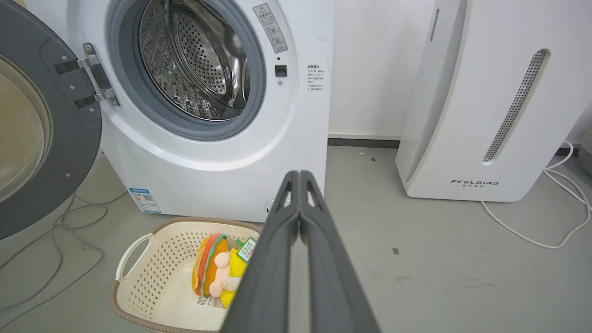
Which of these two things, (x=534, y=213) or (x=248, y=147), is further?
(x=534, y=213)

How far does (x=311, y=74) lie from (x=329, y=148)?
0.683 metres

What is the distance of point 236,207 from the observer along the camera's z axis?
26.50 inches

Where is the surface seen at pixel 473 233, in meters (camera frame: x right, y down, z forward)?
(0.544, 0.210, 0.675)

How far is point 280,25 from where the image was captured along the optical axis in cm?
39.0

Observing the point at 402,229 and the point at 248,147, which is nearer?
the point at 248,147

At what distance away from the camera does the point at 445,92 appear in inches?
23.09

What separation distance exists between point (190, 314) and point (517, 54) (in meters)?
0.942

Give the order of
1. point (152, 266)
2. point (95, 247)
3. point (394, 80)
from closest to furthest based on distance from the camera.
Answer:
point (152, 266) < point (95, 247) < point (394, 80)

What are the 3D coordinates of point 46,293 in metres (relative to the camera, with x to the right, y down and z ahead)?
(-0.670, 0.353, 0.575)

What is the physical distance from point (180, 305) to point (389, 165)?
2.840 ft

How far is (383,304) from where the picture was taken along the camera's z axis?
21.15 inches

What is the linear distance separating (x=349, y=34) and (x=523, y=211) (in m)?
0.838

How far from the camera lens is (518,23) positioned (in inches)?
17.29

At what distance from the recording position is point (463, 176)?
69.6 cm

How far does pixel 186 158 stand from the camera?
23.75 inches

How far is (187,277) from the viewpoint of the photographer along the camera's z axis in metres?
0.597

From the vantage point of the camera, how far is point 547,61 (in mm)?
467

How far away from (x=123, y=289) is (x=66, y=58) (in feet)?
1.556

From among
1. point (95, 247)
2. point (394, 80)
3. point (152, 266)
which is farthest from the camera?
point (394, 80)

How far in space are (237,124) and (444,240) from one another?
0.671m

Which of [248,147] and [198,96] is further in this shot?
[198,96]

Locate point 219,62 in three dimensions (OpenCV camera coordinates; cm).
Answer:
(-26.7, -36.2, 81.2)
